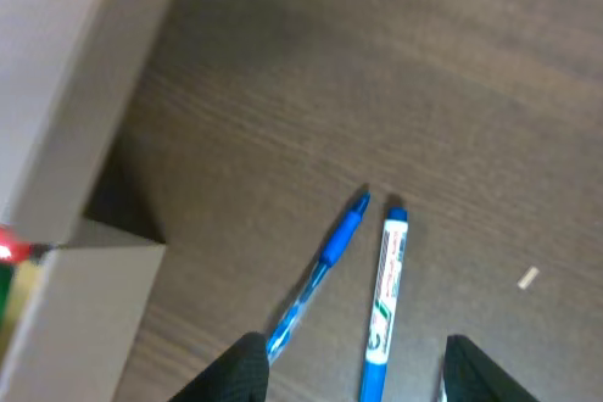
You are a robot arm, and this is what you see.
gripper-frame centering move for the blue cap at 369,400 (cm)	1 to the right; 15 down
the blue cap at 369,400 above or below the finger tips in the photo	below
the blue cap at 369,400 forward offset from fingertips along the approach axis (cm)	11
